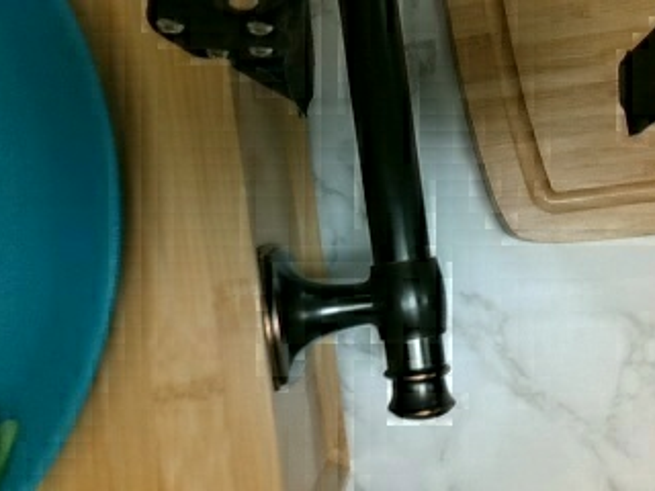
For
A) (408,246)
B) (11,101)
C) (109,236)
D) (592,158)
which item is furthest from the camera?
(592,158)

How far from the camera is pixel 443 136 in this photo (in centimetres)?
31.2

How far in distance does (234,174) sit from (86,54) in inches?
2.04

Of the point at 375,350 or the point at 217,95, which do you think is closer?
the point at 217,95

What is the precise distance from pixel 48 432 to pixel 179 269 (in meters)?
0.06

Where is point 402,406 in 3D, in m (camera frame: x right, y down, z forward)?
(0.027, 0.058, 0.227)

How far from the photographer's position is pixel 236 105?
199 mm

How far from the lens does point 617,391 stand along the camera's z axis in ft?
0.99

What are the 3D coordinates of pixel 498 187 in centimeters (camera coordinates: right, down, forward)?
(7.9, -2.7, 29.2)

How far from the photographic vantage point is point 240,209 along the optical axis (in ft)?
0.63

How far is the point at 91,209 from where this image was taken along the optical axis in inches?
7.15

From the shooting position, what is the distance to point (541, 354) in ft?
1.01

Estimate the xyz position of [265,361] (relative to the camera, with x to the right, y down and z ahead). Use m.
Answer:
(-0.019, 0.035, 0.192)

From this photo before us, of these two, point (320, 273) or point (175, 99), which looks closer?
point (175, 99)

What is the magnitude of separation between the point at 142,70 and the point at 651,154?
22.0cm

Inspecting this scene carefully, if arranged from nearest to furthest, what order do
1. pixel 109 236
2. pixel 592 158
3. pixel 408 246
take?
pixel 109 236 → pixel 408 246 → pixel 592 158

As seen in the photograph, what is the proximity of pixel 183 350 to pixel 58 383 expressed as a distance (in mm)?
35

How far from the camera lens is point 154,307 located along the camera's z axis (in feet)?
0.64

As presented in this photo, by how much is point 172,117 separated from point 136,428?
97 millimetres

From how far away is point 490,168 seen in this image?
292 mm

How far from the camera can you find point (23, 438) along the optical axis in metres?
0.18

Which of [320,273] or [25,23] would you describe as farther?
[320,273]

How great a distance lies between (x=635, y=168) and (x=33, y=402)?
0.26 metres
